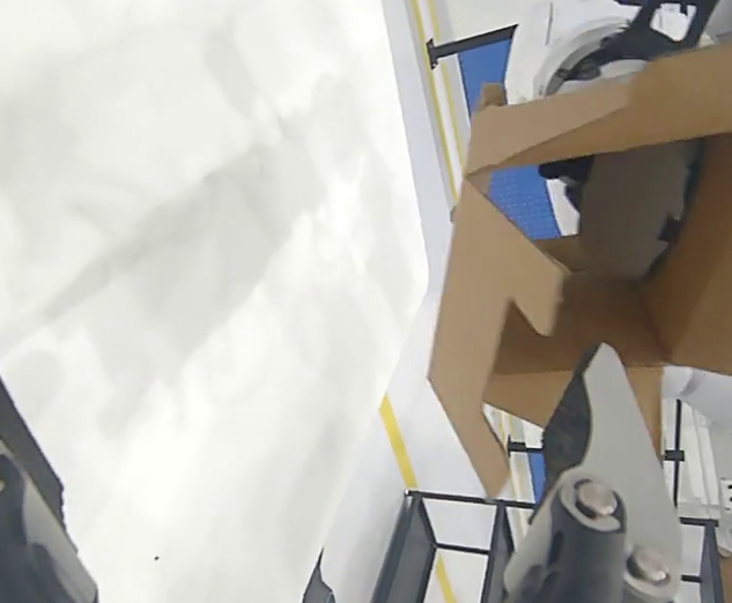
closest between the point at (172,76) and the point at (392,583) = point at (172,76)
the point at (489,367) z distance from camera (inches) = 8
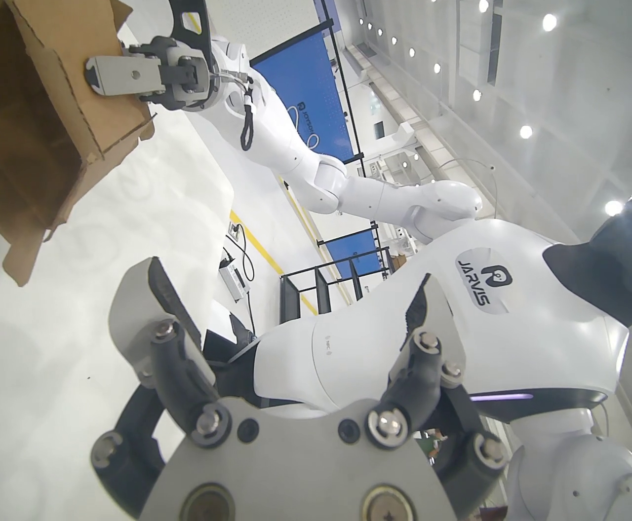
closest between the point at (464,281) and the point at (332,174) = point at (464,281)
the point at (486,361) z distance from camera (inches) = 11
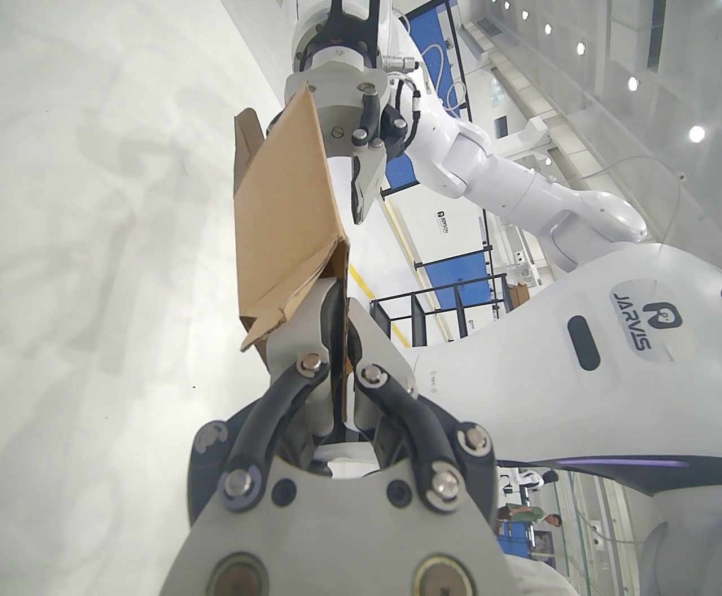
closest between the point at (188,446) and the point at (148,549) = point at (148,549)
the point at (489,535) z distance from camera (inches) = 2
